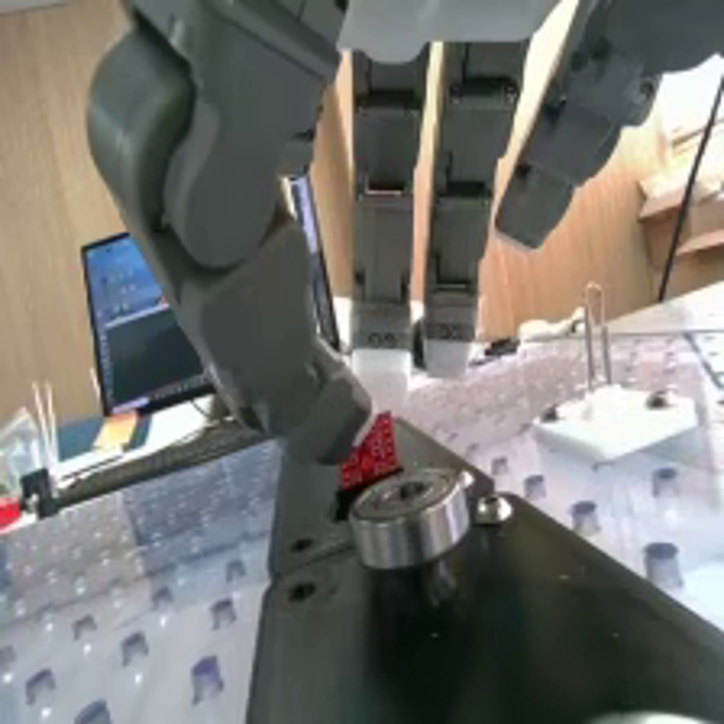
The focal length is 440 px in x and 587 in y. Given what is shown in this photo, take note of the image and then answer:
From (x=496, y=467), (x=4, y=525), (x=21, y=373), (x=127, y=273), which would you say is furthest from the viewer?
(x=21, y=373)

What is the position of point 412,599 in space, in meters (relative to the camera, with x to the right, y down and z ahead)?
(0.009, 0.036, 0.089)

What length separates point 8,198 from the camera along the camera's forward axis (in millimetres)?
2449

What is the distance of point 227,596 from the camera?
0.445 feet

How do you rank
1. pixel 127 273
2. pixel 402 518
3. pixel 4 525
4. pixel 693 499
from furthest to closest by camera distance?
pixel 127 273, pixel 4 525, pixel 693 499, pixel 402 518

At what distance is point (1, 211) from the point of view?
244.5 cm

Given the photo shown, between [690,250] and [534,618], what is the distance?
3.130 metres

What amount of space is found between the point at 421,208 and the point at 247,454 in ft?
8.165

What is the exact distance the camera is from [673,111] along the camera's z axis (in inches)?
108.31

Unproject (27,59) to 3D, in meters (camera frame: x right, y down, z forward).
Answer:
(-1.916, -1.281, 2.486)

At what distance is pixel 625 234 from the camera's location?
279.5 cm

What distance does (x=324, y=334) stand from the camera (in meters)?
0.992

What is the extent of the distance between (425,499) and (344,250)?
269.9 cm

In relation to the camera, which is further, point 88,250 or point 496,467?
point 88,250

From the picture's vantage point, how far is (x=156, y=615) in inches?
5.39

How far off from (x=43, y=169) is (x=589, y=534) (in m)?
3.138

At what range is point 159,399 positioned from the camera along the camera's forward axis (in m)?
0.981

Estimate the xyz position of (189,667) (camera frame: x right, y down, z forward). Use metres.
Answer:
(-0.043, 0.056, 0.107)

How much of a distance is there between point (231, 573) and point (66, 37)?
3.232 m

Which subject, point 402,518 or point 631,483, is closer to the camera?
point 402,518

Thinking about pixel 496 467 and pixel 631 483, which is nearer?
pixel 631 483

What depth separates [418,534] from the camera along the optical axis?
80 millimetres

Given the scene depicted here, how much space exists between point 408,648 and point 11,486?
1188mm
